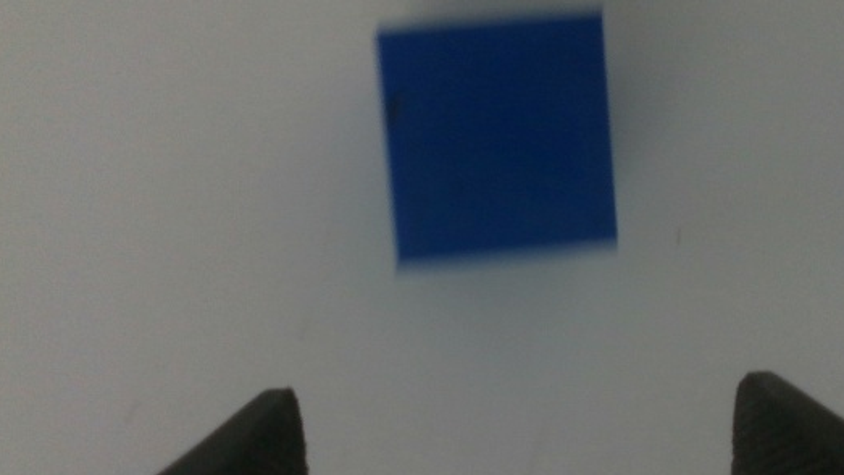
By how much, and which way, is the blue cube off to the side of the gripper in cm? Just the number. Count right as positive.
-0.6

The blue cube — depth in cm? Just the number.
16.4

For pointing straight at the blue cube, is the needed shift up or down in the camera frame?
up

